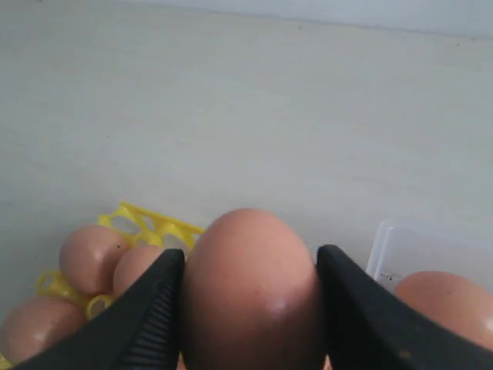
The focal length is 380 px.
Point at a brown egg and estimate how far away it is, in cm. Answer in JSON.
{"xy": [252, 311], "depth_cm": 9.0}
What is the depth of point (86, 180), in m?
0.36
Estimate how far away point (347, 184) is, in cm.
30.8
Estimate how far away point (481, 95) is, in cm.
33.7
